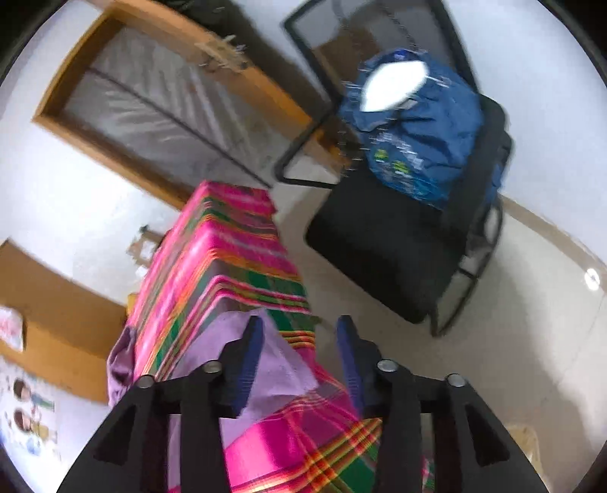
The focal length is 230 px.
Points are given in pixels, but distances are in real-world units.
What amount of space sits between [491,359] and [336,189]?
0.715 m

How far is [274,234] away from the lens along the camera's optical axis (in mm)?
533

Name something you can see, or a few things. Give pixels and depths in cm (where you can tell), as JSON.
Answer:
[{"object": "tablecloth", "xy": [228, 247], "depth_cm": 34.3}, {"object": "black mesh chair", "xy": [379, 247]}, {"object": "blue bag", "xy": [417, 125], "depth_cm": 27.1}, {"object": "purple cloth", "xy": [273, 364], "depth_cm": 16.7}]

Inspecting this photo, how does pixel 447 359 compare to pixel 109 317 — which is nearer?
pixel 447 359

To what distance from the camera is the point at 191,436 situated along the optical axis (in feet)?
0.144

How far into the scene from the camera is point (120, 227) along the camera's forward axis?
1.203m

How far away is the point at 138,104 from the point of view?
1030 mm

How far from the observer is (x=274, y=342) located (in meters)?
0.180

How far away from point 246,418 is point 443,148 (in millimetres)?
378

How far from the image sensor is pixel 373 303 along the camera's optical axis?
881mm

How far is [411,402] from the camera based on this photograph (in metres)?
0.061

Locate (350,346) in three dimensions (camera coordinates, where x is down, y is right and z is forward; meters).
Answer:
(0.038, 0.021, 0.098)

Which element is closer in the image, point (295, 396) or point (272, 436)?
point (272, 436)

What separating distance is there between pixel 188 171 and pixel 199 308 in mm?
1571

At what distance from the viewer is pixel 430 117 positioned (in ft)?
0.781

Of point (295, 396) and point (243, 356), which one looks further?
point (295, 396)

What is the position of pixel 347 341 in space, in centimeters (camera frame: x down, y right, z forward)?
(3.7, 2.0, 10.1)

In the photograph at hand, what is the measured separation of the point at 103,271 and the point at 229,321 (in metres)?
1.777
